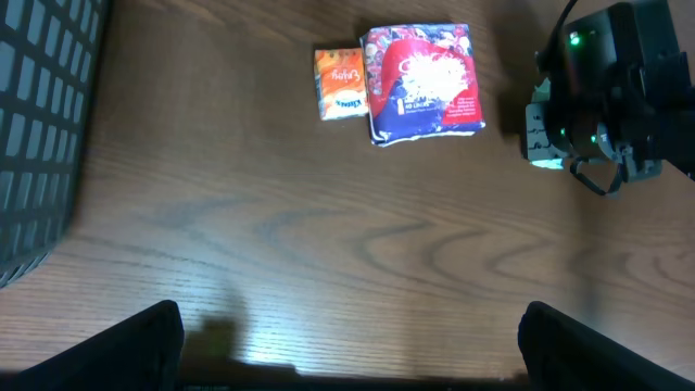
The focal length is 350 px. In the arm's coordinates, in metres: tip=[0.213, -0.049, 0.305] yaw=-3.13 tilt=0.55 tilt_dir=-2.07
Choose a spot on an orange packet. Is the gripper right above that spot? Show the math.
Orange packet: at (339, 65)
Spot straight below the gripper: (267, 228)
Gap right in the picture ≈ 0.073 m
Gap up in the picture ≈ 0.181 m
Picture right, in the arm's axes = (cos(yaw), sin(yaw)) = (cos(-3.13), sin(-3.13)) = (-1.000, -0.012)
Picture up, in the arm's axes = (-sin(yaw), cos(yaw)) = (0.012, -1.000)
Move = gap right × picture right + gap up × picture up = 0.073 × (-1.000, -0.012) + 0.181 × (0.012, -1.000) = (-0.071, -0.182) m
Goal = tip + move = (0.213, -0.049) + (-0.071, -0.182) = (0.142, -0.231) m
Length of the move = √((-0.071)² + (-0.182)²) = 0.195 m
Lined up (within 0.02 m)? 0.195 ≥ 0.02, so no
